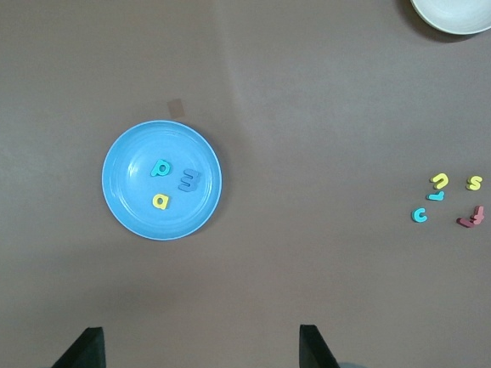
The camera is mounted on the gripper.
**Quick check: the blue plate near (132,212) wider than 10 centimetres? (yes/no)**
yes

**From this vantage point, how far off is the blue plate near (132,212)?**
roughly 566 millimetres

